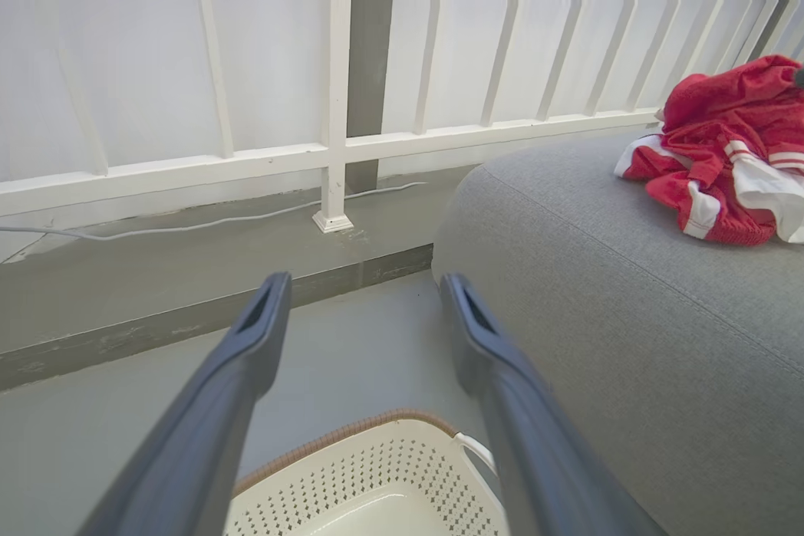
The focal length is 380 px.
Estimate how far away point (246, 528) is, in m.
0.370
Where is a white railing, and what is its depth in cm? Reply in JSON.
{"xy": [160, 175], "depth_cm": 59.6}
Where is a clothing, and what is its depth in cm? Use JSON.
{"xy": [737, 158], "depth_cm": 33.8}
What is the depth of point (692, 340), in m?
0.322
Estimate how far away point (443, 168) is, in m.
1.111
